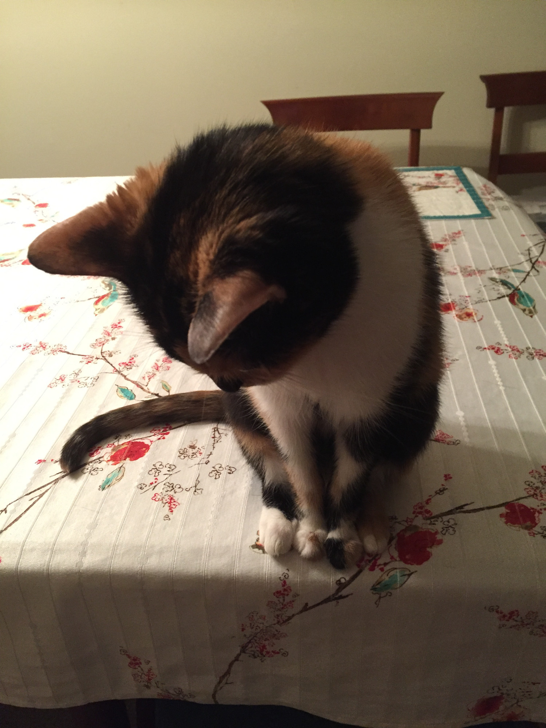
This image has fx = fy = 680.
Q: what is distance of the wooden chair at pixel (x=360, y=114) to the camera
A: 1.48 meters
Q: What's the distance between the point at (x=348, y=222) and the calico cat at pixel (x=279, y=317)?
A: 0.09 meters
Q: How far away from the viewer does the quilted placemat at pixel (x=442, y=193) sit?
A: 1.31 meters
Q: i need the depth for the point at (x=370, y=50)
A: 1.72 meters
